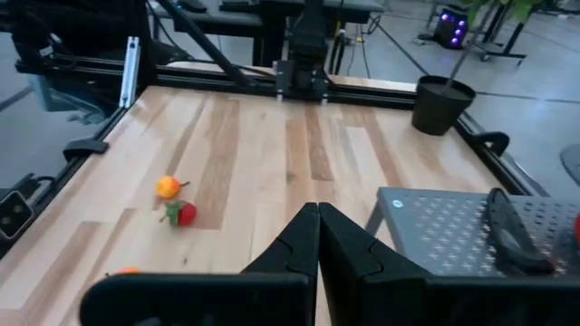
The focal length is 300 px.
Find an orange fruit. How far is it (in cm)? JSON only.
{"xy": [168, 186], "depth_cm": 41.2}
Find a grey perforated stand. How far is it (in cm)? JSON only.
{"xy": [439, 231], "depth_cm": 25.1}
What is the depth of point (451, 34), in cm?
442.1
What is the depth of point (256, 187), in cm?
46.1
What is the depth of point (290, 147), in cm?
55.8
